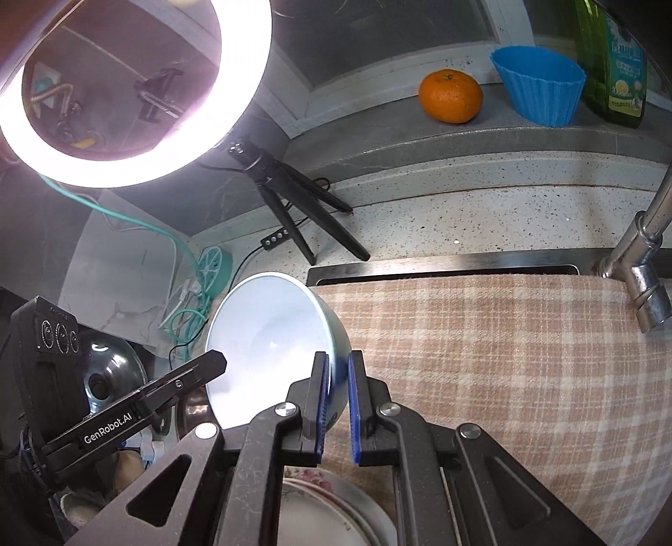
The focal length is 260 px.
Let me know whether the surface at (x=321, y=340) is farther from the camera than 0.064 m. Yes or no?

yes

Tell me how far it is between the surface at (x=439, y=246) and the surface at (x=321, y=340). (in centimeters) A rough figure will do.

20 cm

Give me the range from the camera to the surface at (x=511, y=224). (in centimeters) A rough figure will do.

25 cm

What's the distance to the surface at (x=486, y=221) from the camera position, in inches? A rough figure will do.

10 in

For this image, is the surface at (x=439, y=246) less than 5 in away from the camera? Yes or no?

no

